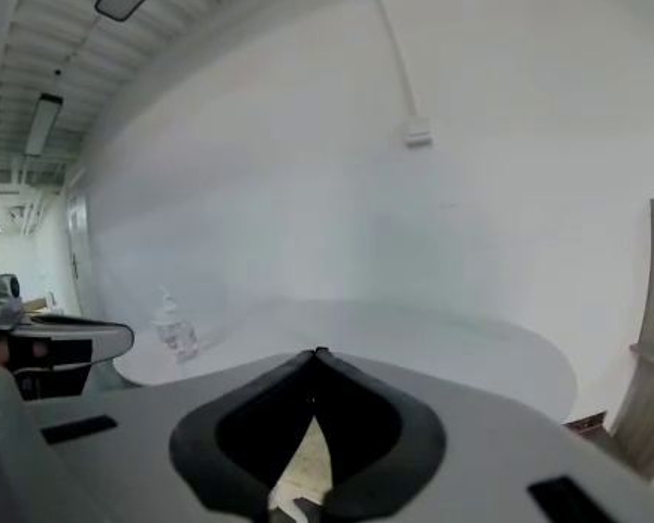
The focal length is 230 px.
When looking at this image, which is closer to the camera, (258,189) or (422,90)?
(422,90)

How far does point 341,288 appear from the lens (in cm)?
87.2

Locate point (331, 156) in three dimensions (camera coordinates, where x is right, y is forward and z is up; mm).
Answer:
(19, 795, 394)

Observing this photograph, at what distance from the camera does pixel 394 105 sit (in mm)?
685

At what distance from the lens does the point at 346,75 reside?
2.341ft

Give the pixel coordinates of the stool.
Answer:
(303, 457)

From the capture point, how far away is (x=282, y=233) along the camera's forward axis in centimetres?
92.1

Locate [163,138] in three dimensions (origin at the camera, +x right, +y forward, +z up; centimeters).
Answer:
(-102.2, 109.7, 75.5)

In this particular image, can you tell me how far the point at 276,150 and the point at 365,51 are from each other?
21.57 inches

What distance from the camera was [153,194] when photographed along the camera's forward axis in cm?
119.1

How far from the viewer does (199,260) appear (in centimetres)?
111.3

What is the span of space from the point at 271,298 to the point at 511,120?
1.166m

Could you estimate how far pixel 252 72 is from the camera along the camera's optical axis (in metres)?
0.835

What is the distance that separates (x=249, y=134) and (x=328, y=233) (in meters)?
0.589

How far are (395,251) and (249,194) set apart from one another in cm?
66.7

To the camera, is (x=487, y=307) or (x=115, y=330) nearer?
(x=115, y=330)

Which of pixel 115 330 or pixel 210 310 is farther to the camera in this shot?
pixel 210 310

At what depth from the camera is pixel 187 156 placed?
1.042m
